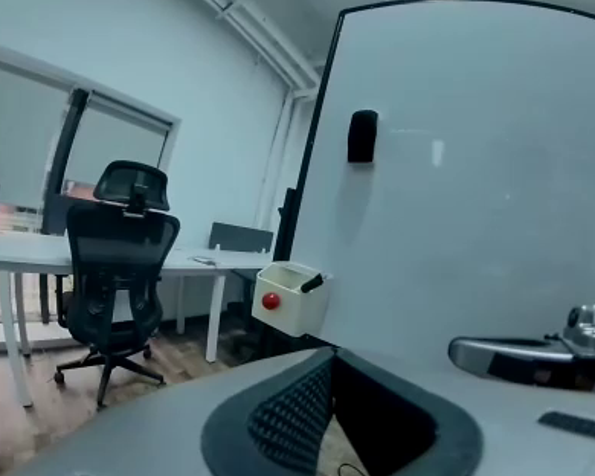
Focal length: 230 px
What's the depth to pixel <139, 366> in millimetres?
1141 mm
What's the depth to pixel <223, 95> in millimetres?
1968 mm
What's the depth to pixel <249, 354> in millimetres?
1785 mm
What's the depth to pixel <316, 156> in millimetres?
503 mm
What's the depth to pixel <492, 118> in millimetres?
304 mm
